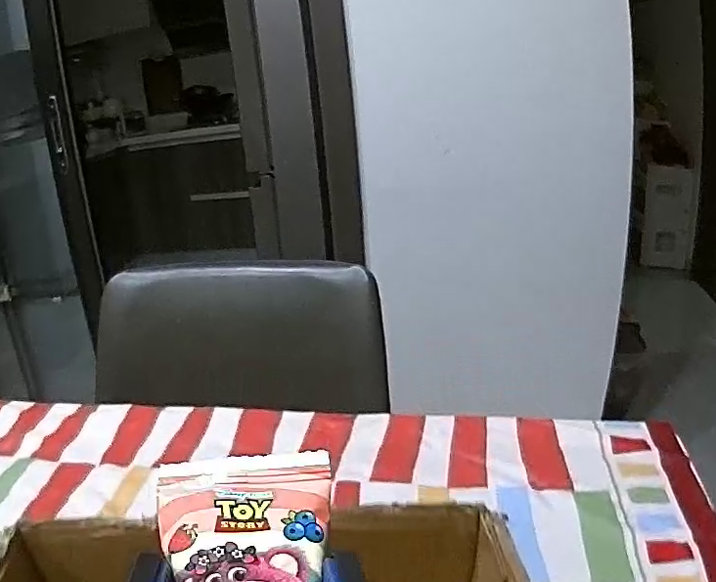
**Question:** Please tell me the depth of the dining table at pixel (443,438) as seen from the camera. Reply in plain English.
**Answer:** Along the camera's viewing axis, the dining table at pixel (443,438) is 0.56 m out.

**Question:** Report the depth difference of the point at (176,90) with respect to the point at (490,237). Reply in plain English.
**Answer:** From the camera, the point at (176,90) is more distant than the point at (490,237) by 2.16 m.

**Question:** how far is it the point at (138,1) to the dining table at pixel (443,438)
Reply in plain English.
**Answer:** The vector from the point at (138,1) to the dining table at pixel (443,438) has a length of 3.42 m.

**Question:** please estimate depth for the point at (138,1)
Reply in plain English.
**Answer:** Relative to the camera, the point at (138,1) sits at a depth of 3.11 m.

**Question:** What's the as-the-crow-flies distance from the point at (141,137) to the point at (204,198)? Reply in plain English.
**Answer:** The 3D distance between the point at (141,137) and the point at (204,198) comes to 0.54 m.

